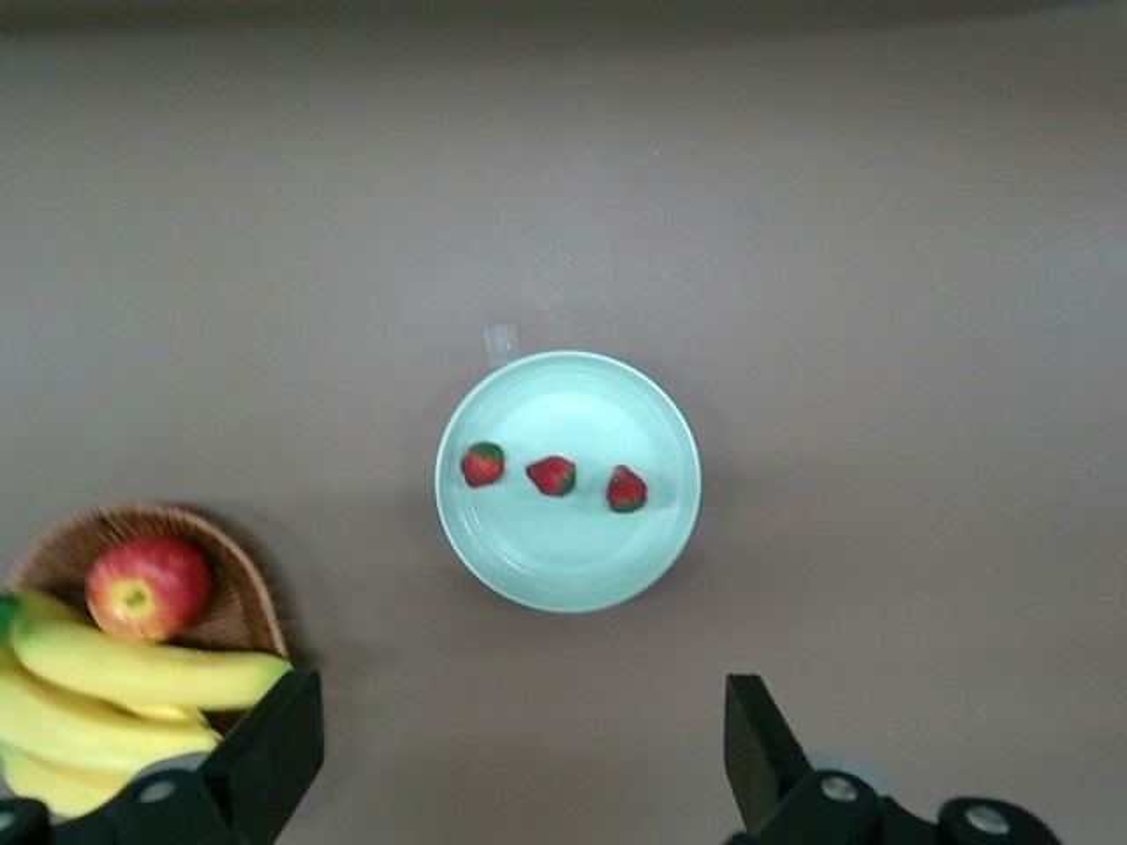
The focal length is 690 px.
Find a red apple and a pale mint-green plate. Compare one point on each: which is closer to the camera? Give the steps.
Red apple: at (150, 581), depth ~ 46.6 cm
Pale mint-green plate: at (566, 555), depth ~ 53.0 cm
Compare the depths: 46.6 < 53.0
Answer: red apple
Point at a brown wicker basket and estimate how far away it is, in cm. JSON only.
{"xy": [240, 617], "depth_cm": 52.6}
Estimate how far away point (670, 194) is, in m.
0.516
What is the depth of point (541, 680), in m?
0.544
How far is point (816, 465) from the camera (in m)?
0.535
